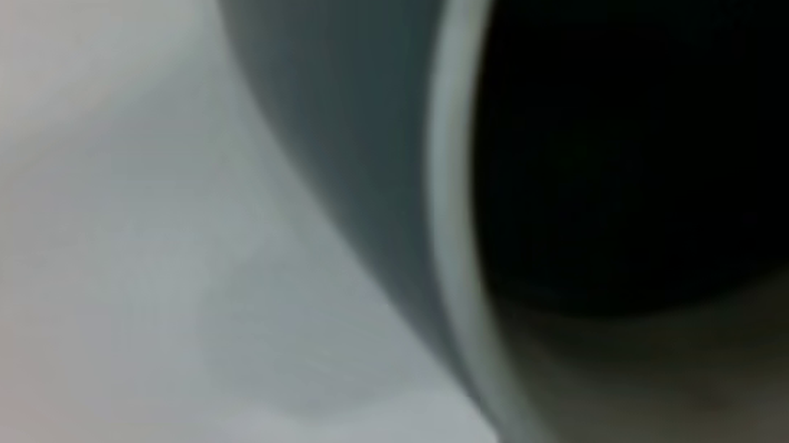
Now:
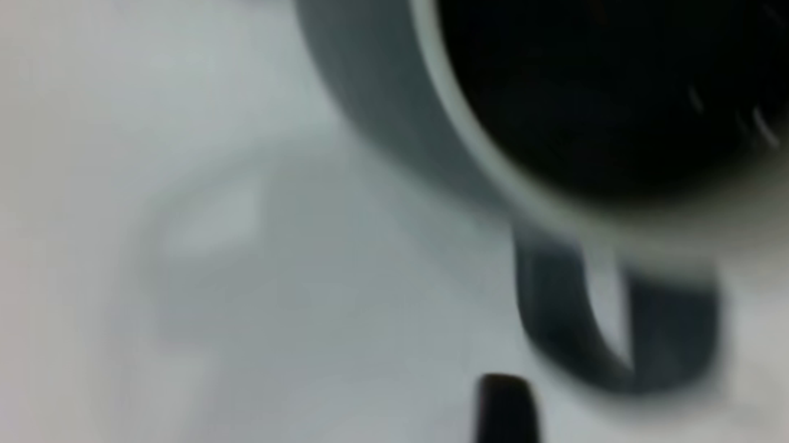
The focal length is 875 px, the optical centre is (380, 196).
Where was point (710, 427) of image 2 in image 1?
out of view
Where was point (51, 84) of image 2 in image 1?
out of view
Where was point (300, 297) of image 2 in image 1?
out of view
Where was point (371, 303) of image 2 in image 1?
out of view
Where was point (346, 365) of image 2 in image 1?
out of view
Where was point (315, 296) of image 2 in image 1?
out of view
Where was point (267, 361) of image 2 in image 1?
out of view
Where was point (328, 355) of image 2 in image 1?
out of view
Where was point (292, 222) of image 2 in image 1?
out of view
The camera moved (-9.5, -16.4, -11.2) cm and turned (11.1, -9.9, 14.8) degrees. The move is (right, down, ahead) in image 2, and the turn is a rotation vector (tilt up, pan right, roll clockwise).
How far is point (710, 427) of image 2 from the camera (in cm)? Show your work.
In image 1: out of view, so can't triangulate
Depth by eye ≈ 24.2 cm
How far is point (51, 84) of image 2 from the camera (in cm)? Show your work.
In image 1: out of view, so can't triangulate
Depth by eye ≈ 18.8 cm
